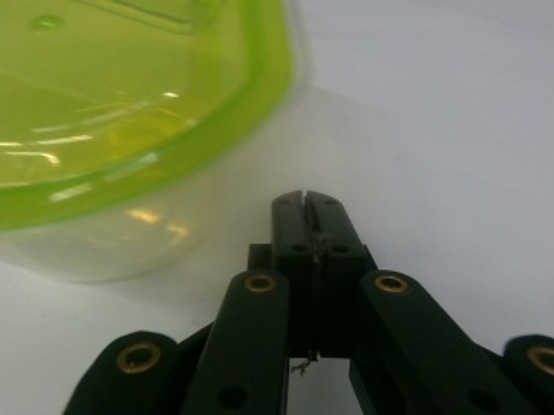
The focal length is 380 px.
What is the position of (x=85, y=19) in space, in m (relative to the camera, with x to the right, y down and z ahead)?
(-0.099, -0.097, 0.190)

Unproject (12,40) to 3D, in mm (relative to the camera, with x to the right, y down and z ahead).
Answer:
(-127, -80, 176)

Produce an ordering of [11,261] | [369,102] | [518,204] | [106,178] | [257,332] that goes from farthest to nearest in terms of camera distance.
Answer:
[369,102] > [518,204] > [106,178] > [11,261] > [257,332]

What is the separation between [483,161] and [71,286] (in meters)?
0.155

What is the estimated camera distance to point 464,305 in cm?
11.9

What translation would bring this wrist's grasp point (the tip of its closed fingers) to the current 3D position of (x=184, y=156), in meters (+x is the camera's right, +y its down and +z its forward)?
(-0.038, -0.024, 0.017)

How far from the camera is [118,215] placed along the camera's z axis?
0.114m

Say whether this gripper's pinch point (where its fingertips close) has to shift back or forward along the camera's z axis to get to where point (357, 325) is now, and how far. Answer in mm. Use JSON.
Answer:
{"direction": "back", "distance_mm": 39}

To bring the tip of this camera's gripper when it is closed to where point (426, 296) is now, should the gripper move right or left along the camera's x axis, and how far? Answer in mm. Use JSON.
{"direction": "right", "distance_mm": 21}

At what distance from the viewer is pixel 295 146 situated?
0.467 ft

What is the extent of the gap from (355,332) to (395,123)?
108 millimetres

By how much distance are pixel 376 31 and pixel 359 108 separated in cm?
5.5

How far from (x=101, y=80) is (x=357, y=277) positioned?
0.148 m

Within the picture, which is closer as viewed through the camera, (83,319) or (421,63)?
(83,319)

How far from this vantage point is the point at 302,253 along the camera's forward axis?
0.077 meters

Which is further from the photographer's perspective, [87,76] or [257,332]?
[87,76]

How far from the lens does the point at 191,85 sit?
0.529 feet

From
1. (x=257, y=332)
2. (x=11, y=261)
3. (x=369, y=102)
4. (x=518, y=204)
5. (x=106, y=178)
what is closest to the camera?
(x=257, y=332)

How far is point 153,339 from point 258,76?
12.9 cm

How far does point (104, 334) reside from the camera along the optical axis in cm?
10.4

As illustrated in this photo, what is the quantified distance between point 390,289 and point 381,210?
0.068 m

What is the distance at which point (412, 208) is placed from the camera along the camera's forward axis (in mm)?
136

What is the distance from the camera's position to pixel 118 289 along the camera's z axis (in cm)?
11.2

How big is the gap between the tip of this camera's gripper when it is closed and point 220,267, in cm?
2.5

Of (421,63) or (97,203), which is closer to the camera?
(97,203)

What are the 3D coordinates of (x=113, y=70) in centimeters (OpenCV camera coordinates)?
(-7.4, -6.2, 16.8)

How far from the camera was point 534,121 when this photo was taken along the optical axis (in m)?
0.166
